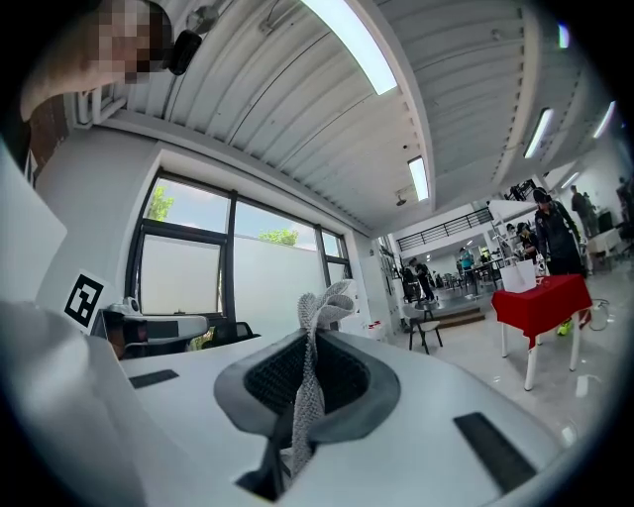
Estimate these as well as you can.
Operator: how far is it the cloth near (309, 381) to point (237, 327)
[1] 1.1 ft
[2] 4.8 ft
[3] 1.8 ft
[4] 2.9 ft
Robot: [2]
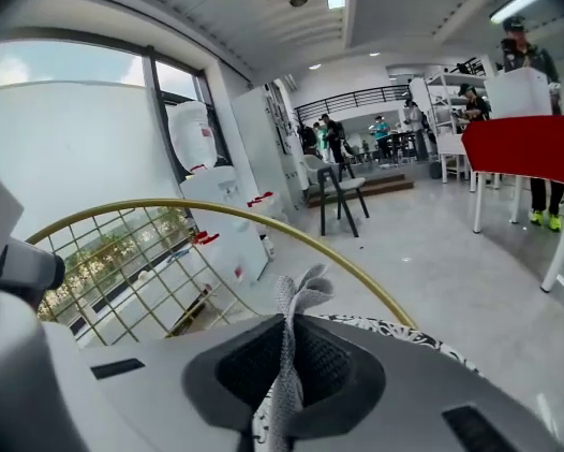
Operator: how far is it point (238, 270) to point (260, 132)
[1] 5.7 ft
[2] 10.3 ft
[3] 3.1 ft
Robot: [1]
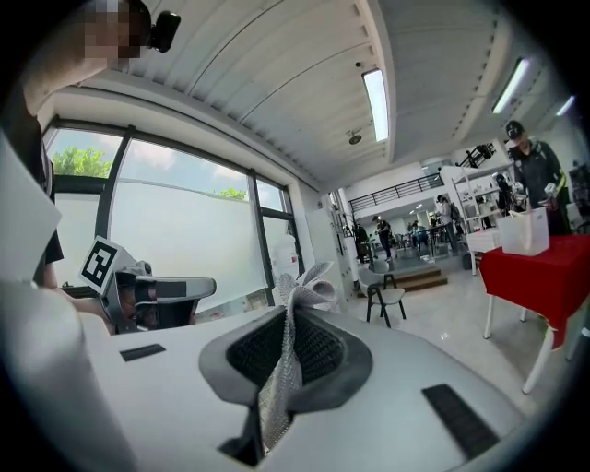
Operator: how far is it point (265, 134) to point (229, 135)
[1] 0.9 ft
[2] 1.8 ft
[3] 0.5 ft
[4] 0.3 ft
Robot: [2]
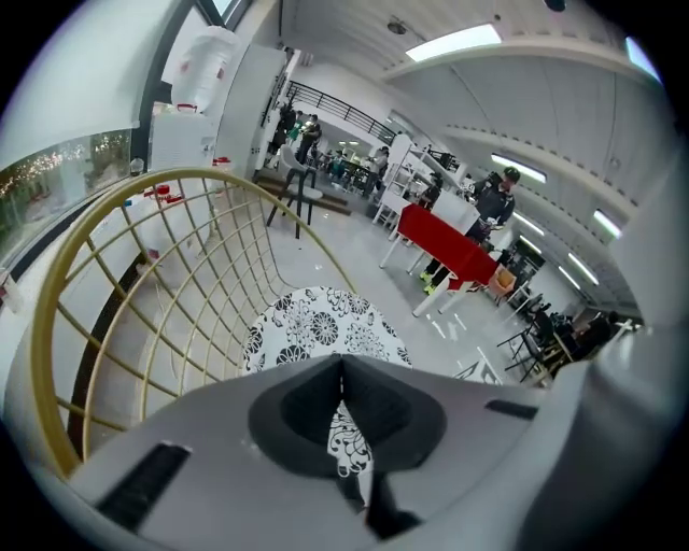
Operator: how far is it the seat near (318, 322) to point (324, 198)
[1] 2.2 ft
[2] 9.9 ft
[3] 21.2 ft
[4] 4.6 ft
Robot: [2]
